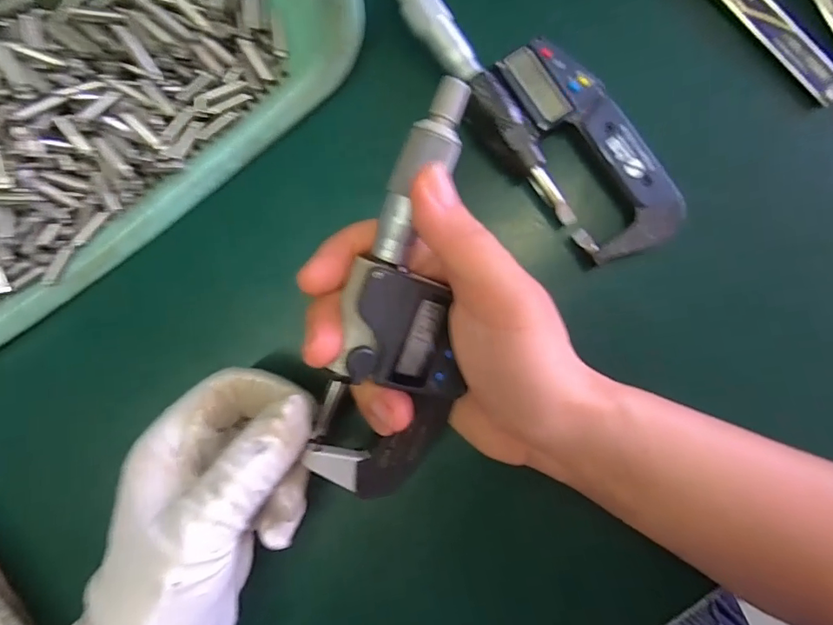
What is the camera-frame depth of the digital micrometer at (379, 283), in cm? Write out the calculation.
Edges: (461, 80), (365, 499)
Physical span parallel to the image plane: about 16.1 cm
Span in the image = sqrt((461 - 365)^2 + (499 - 80)^2) = 430 px
Focal length: about 510 px
Depth = focal length * physical span / span in the image = 510 * 16.1 / 430 = 19.1 cm
